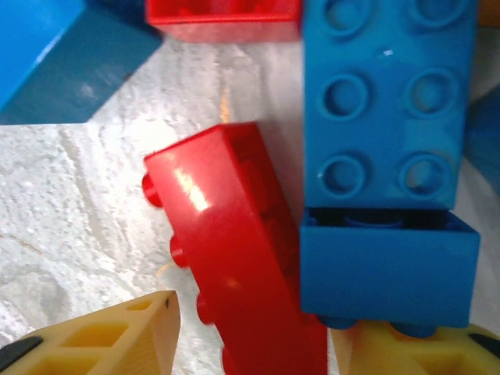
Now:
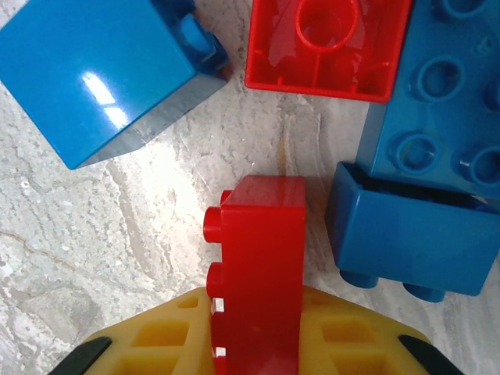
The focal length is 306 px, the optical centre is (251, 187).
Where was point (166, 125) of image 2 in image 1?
[106, 91]
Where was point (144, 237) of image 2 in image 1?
[101, 213]
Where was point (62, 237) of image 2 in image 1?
[26, 219]
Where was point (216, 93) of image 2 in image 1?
[153, 55]
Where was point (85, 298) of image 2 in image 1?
[52, 283]
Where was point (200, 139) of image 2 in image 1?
[143, 105]
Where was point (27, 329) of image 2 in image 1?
[3, 317]
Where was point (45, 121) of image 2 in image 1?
out of view
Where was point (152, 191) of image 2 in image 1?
[104, 164]
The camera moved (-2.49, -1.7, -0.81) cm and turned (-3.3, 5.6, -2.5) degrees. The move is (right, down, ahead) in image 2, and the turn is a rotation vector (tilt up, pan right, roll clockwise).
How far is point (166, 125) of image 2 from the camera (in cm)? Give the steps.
Same point in image 1: (106, 91)
Lens distortion: small
Without the rotation = (106, 91) rotated by (3.3, -5.6, 2.5) degrees = (69, 58)
Disparity in x = 69 - 166 = -97 px
Pixels from centre = 69 - 251 = -182 px
Depth = (focal length · move right - pixels from centre · move ahead) / disparity = (306 · (-2.49) - (-182) · (-0.81)) / (-97) = (-761.94 - 147.42) / (-97) = -909.36 / (-97) = 9.4 cm
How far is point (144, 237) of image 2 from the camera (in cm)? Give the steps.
Same point in image 1: (101, 213)
Lens distortion: small
Without the rotation = (101, 213) rotated by (3.3, -5.6, 2.5) degrees = (62, 189)
Disparity in x = 62 - 144 = -82 px
Pixels from centre = 62 - 251 = -189 px
Depth = (focal length · move right - pixels from centre · move ahead) / disparity = (306 · (-2.49) - (-189) · (-0.81)) / (-82) = (-761.94 - 153.09) / (-82) = -915.03 / (-82) = 11.2 cm
